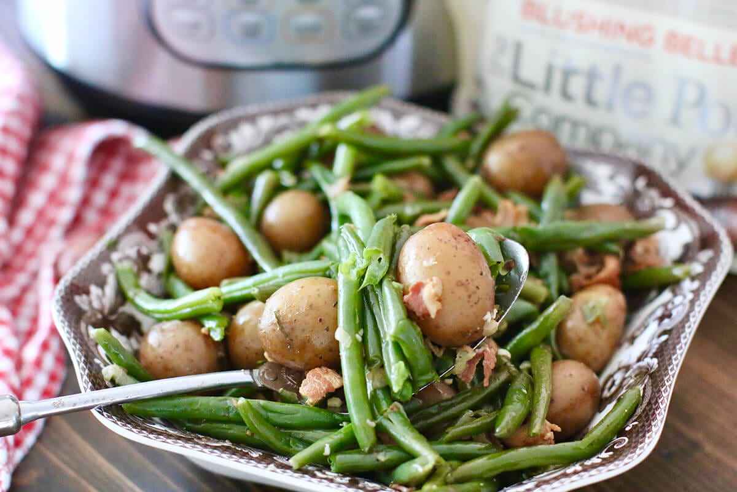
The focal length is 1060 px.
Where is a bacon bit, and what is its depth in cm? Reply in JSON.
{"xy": [500, 216], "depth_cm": 43.2}
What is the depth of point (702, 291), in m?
0.398
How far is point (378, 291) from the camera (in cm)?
35.1
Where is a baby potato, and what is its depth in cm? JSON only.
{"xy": [446, 284], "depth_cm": 34.0}
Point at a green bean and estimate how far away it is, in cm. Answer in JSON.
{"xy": [231, 411], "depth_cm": 36.0}
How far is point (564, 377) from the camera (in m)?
0.372
